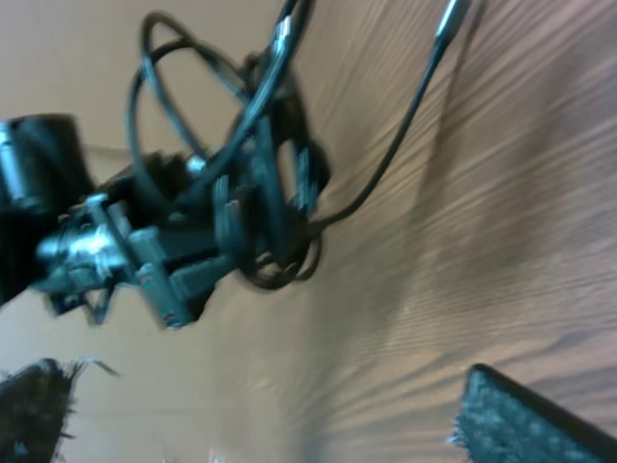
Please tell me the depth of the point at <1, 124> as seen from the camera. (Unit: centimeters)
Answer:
around 25.0 cm
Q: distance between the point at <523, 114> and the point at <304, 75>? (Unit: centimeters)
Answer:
around 33.8 cm
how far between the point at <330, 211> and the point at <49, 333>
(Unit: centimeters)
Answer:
around 77.5 cm
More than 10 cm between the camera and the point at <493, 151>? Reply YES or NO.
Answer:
YES
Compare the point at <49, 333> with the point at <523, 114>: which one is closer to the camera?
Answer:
the point at <523, 114>
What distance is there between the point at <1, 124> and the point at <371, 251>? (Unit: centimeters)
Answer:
around 26.7 cm
